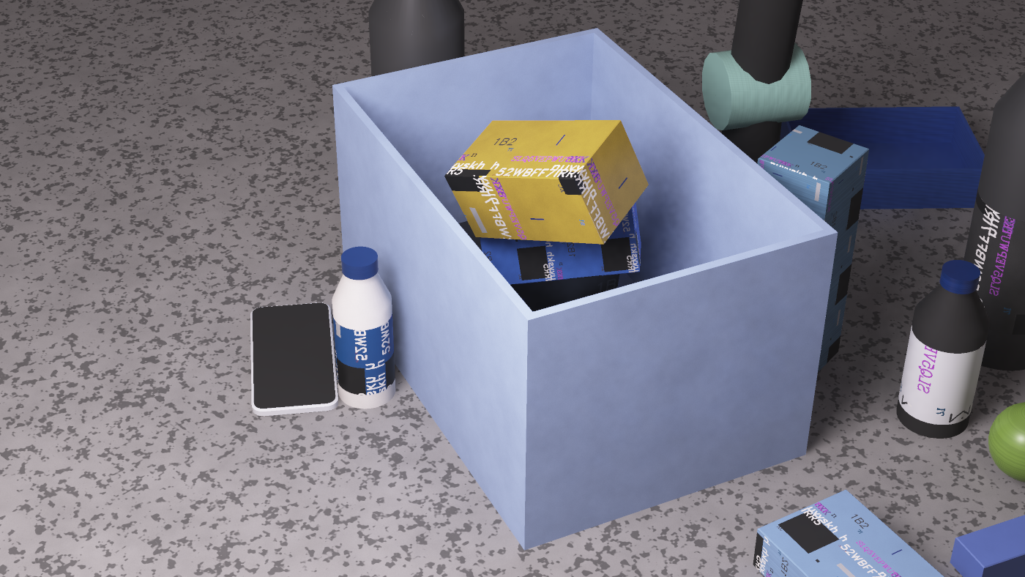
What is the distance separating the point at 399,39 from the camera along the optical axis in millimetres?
1479

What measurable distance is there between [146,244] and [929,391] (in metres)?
0.758

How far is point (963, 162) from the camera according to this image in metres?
1.733

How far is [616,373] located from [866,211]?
0.557 metres

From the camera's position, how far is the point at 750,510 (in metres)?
1.305

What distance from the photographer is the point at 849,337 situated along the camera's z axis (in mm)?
1494

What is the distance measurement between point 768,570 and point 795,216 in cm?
27.1

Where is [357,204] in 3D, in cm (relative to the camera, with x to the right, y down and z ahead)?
(-13.6, -7.3, 143.9)

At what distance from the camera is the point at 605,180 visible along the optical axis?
1.278m

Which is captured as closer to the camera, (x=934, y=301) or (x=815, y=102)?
(x=934, y=301)

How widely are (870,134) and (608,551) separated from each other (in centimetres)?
69.6

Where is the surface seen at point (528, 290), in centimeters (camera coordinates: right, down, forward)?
(1.4, 0.2, 147.4)

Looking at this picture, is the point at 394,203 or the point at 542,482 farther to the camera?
the point at 394,203

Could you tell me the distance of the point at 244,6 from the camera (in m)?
2.047

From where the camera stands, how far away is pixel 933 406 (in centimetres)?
136.1

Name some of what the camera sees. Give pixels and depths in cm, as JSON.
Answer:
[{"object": "bottle", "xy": [363, 332], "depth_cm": 135.9}, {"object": "box", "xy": [548, 180], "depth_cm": 126.5}]

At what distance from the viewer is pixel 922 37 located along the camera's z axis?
1.990 meters
